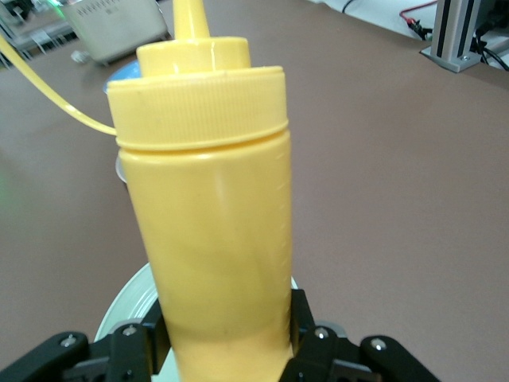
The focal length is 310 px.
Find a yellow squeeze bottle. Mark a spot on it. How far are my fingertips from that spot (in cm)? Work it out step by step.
Where the fingertips would meet: at (236, 304), depth ≈ 16.4 cm
Yellow squeeze bottle: at (202, 121), depth ≈ 7.5 cm
Ahead = object depth - fingertip depth = 7.5 - 16.4 = -8.9 cm
Right of the fingertips ≈ -0.2 cm
Down from the fingertips ≈ -7.7 cm
Distance = sqrt(ahead^2 + right^2 + down^2) = sqrt((-8.9)^2 + (-0.2)^2 + (-7.7)^2) = 11.8 cm
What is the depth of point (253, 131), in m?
0.080
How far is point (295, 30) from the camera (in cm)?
71.7
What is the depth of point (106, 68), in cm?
90.3
